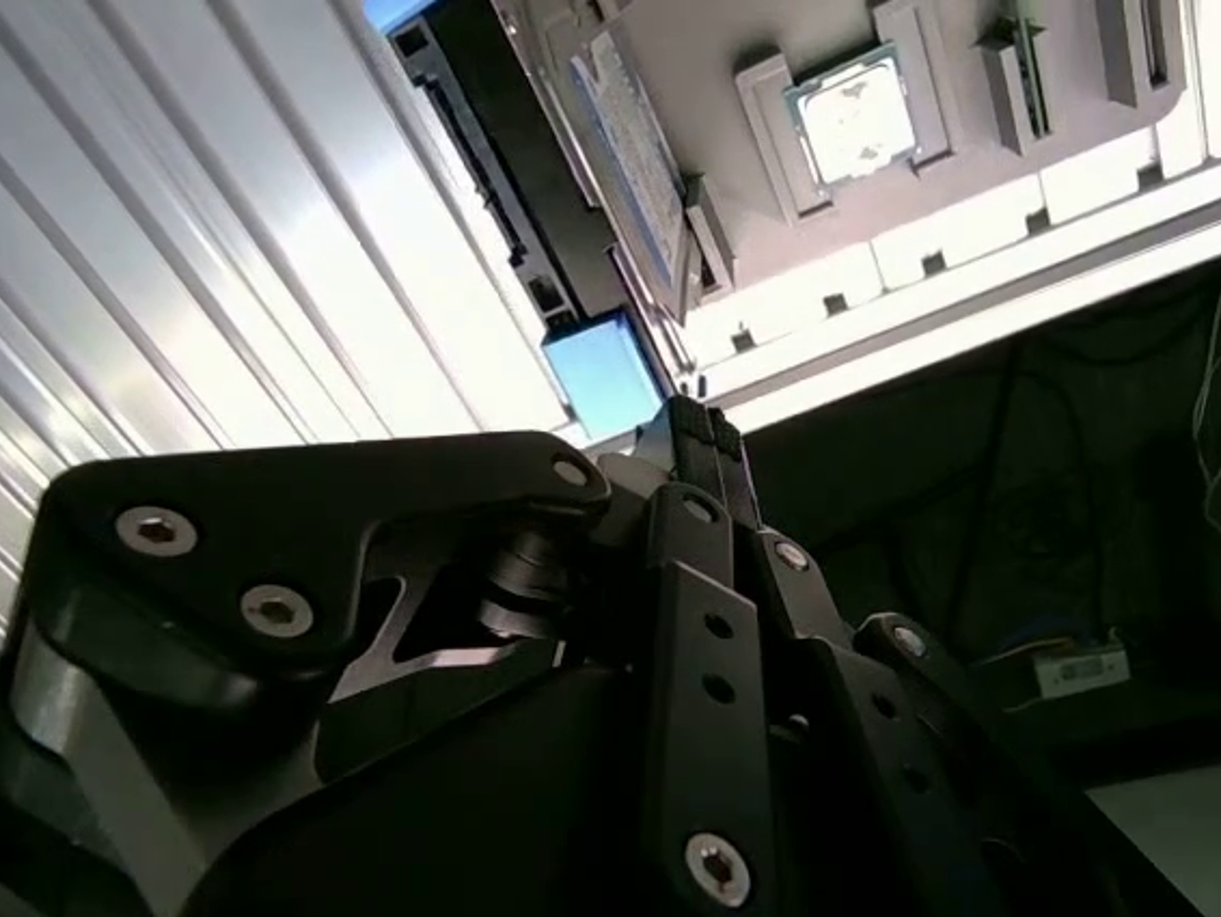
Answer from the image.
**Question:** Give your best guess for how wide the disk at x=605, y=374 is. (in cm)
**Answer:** 2.1cm

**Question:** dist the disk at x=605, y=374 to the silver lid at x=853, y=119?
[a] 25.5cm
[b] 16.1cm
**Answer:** b

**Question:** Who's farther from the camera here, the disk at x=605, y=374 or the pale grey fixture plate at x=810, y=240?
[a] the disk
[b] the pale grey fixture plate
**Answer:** b

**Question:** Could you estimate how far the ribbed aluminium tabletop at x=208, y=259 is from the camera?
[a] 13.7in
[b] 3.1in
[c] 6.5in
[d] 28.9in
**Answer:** a

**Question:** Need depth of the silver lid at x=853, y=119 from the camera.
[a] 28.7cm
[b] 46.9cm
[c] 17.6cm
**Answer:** a

